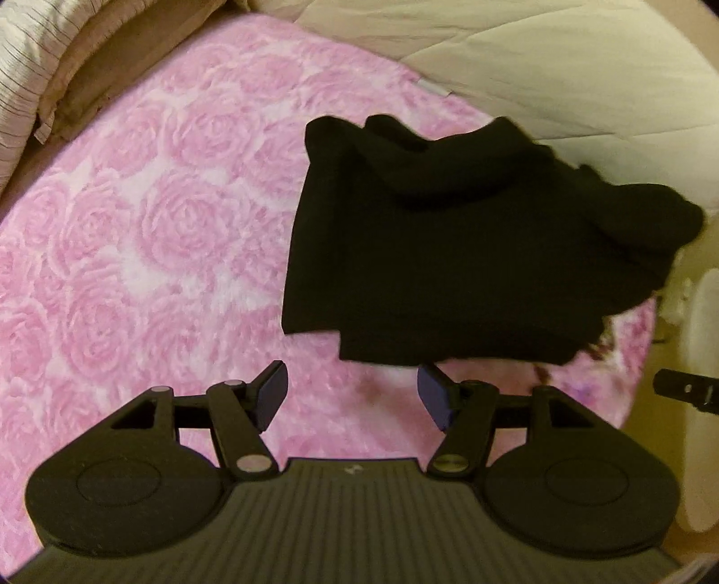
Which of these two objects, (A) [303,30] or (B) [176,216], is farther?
(A) [303,30]

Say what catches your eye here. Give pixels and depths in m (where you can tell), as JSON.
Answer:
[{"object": "black garment", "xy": [449, 242]}, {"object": "pink rose-patterned blanket", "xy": [134, 234], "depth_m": 0.303}, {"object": "striped pillow", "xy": [27, 67]}]

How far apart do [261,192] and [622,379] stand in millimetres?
446

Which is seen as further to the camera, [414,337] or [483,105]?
[483,105]

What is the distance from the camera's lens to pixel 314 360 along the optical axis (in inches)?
11.38

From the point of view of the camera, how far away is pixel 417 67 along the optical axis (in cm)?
38.3

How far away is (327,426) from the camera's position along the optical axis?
275mm

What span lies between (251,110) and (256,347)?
28.5 cm

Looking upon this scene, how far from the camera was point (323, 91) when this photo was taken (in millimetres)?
365

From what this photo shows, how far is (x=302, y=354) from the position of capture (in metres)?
0.290

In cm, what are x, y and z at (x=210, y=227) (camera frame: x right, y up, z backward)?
(-15.4, 7.2, -31.2)

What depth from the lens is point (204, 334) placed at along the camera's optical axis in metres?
0.287

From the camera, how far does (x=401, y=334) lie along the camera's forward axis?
27.5cm

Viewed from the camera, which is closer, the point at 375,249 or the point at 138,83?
the point at 375,249

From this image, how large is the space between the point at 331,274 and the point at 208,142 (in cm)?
23.1

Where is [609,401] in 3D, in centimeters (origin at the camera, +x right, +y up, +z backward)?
(26.8, -11.3, -27.7)

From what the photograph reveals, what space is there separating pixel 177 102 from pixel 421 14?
0.351 meters

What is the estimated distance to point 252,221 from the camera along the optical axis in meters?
0.316
